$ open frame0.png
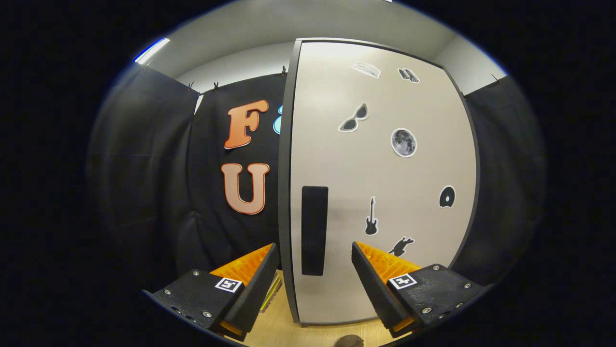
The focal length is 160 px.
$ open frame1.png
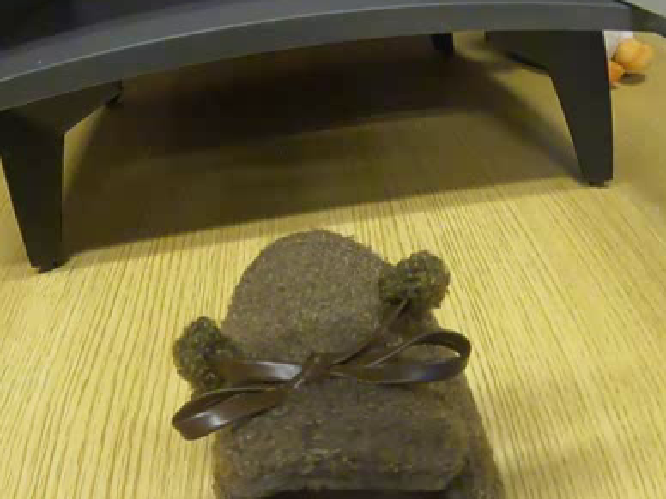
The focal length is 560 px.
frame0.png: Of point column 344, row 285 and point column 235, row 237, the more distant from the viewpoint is point column 235, row 237.
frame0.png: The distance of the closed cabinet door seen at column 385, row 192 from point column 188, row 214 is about 102.7 centimetres.
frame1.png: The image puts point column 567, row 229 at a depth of 26.7 centimetres.
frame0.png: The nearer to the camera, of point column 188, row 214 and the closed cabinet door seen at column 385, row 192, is the closed cabinet door seen at column 385, row 192.
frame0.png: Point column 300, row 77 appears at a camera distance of 20.1 centimetres.
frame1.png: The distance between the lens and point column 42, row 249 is 26.1 centimetres.
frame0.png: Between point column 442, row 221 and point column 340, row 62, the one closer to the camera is point column 442, row 221.
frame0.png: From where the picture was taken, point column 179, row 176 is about 73.0 centimetres away.
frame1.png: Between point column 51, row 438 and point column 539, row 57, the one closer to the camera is point column 51, row 438.
